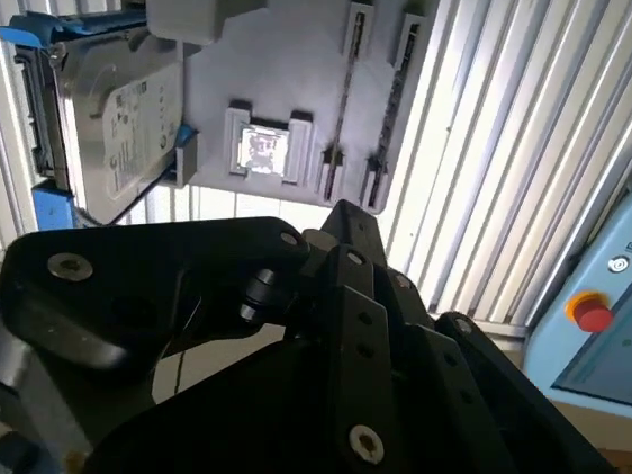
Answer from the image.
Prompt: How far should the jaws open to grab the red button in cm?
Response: approximately 3 centimetres

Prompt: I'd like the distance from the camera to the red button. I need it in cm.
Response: approximately 38 centimetres

